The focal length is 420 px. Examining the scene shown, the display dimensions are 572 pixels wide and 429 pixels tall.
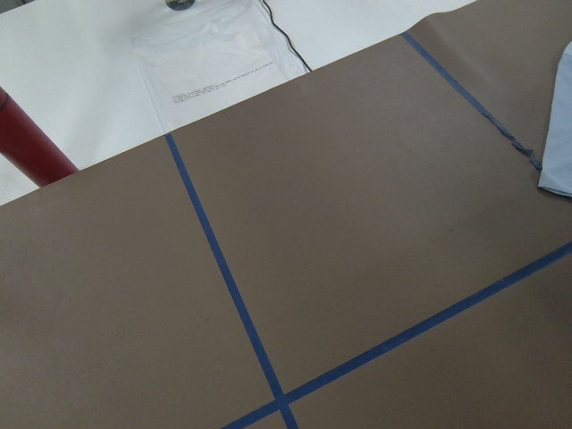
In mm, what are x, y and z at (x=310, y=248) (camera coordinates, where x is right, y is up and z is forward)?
(29, -38, 495)

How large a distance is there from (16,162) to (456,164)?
1.999 ft

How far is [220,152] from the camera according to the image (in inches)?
22.86

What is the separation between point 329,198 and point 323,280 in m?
0.109

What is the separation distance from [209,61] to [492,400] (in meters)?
0.740

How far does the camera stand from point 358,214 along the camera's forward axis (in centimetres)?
51.0

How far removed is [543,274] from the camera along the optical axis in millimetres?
449

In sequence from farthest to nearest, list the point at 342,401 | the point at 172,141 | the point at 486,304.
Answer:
the point at 172,141, the point at 486,304, the point at 342,401

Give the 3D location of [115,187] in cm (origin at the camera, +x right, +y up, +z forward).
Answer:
(-23.4, 4.1, 57.1)

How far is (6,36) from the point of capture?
0.954m

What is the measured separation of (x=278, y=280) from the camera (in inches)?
18.91

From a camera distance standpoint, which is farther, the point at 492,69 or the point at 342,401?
the point at 492,69

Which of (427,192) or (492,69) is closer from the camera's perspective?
(427,192)

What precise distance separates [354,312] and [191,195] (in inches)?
10.20

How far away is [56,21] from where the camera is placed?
3.143 ft

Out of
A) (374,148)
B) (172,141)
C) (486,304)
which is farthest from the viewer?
(172,141)

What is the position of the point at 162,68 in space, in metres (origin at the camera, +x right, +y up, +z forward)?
(-0.250, 0.299, 0.837)

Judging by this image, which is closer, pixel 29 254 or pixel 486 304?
pixel 486 304

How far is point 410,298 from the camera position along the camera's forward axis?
0.453 m

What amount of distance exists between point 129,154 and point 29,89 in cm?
43.5

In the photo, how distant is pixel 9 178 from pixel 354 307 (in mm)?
651

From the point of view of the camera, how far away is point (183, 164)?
57.7cm

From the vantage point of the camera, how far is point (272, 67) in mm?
801
